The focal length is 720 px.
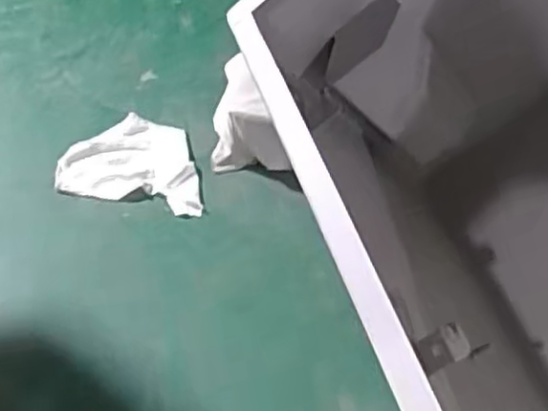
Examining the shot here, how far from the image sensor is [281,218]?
4.488ft

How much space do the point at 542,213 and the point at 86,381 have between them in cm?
83.5

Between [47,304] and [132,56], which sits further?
[132,56]

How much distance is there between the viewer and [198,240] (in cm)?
136.7

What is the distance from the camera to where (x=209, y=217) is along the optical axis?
1.399 meters

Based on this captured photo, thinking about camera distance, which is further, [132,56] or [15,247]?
[132,56]

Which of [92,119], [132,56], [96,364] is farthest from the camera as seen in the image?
[132,56]

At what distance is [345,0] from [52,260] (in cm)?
96.9

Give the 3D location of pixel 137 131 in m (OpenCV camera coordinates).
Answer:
(-0.287, -0.156, 1.511)

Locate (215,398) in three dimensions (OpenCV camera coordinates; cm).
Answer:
(-9.5, 31.3, 117.4)

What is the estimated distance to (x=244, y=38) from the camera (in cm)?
45.3

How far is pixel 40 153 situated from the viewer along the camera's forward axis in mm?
1479

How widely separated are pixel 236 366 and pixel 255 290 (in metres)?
0.156

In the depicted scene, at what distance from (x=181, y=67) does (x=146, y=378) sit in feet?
2.606

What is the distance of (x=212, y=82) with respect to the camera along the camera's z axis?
5.535ft

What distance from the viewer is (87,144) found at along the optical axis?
1.475 meters

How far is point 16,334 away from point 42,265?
0.141 meters

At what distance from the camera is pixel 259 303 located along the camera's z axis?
1.292 meters

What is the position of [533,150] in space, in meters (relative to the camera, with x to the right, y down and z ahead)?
(0.256, -0.054, 0.727)

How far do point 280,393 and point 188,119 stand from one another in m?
0.738

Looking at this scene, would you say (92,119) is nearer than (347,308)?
No

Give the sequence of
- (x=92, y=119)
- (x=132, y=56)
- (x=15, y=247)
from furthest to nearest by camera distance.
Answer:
(x=132, y=56) > (x=92, y=119) > (x=15, y=247)

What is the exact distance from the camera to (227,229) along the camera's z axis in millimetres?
1374
